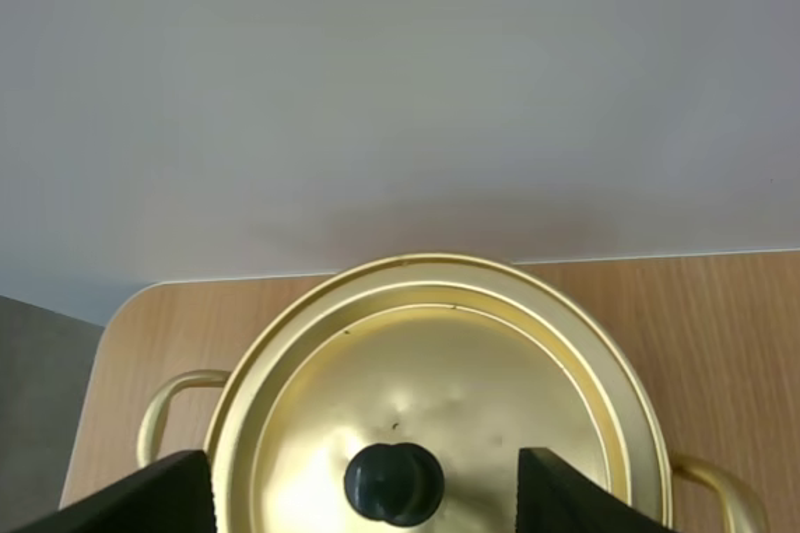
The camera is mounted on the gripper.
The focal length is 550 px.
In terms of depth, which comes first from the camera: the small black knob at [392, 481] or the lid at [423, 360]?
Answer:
the small black knob
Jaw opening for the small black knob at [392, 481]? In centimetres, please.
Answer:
3.3 centimetres
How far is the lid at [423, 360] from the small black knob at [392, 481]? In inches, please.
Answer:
2.0 inches
